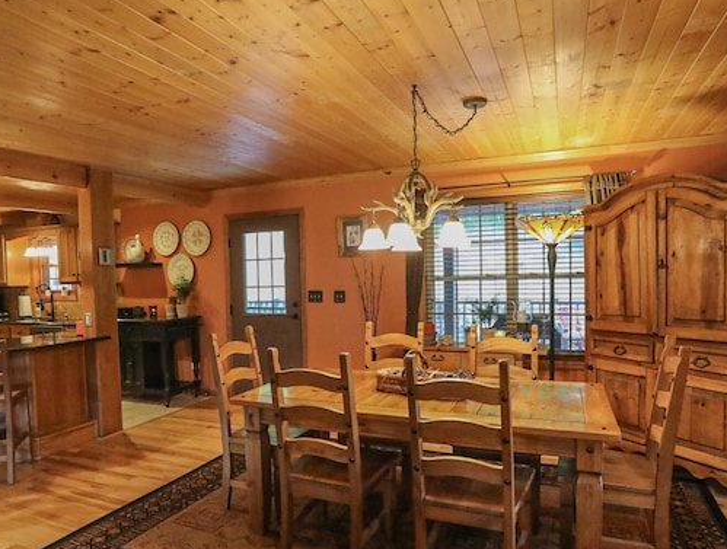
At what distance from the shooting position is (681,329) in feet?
10.8

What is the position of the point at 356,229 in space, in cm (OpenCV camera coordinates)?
(-7, -45, 522)

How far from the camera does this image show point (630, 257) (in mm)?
3572

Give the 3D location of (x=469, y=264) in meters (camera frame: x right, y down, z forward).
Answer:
(0.99, -0.09, 4.86)

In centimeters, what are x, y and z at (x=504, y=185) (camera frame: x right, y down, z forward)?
(124, -77, 460)

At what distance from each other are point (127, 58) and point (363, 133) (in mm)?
1694

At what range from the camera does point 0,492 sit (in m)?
3.23

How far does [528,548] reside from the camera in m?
2.28

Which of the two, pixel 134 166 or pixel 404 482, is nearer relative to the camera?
pixel 404 482

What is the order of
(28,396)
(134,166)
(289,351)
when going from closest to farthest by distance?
1. (28,396)
2. (134,166)
3. (289,351)

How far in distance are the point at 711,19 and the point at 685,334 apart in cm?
189

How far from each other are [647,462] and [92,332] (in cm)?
418

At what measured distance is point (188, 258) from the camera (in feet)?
19.9

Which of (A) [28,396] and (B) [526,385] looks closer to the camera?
(B) [526,385]

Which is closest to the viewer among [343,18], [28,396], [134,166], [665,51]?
[343,18]

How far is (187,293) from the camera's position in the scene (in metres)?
6.02

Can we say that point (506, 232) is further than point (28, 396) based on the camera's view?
Yes

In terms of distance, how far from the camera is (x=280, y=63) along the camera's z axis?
2.45 m

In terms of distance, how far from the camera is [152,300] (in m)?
6.37

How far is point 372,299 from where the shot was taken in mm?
5128

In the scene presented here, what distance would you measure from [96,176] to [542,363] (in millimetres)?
4171

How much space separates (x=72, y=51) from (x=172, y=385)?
4.13 meters

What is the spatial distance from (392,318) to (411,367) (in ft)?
10.0
